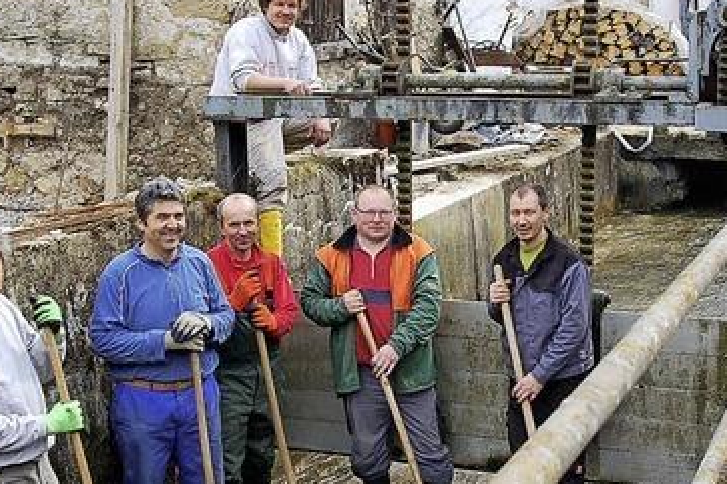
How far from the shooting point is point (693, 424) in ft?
19.8

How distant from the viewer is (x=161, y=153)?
387 inches

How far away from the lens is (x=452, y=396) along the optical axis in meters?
6.50

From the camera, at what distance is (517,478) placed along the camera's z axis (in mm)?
1352

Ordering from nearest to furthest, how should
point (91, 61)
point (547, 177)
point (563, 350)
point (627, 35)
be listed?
point (563, 350), point (91, 61), point (547, 177), point (627, 35)

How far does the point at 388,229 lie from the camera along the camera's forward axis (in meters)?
5.97

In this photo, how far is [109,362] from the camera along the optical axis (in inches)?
218

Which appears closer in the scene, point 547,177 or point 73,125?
point 73,125

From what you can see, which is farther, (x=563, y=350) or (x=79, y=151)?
(x=79, y=151)

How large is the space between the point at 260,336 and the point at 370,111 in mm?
1124

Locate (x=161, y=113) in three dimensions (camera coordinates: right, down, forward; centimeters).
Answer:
(-142, -90, 979)

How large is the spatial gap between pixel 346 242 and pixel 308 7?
552 centimetres

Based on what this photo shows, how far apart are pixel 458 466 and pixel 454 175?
524cm

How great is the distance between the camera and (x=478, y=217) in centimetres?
1066

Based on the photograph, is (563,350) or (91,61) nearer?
(563,350)

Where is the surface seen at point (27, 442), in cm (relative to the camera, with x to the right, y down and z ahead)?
(-114, 68, 467)

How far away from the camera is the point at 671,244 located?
534 inches

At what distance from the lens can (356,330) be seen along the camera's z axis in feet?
19.8

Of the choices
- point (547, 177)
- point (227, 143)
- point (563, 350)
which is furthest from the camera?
point (547, 177)

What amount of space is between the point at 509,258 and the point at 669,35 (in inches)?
395

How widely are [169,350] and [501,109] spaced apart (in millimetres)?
1790

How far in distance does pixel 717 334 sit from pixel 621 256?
7310 mm

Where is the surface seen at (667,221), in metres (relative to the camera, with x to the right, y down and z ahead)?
(3.35, -0.23, 14.83)
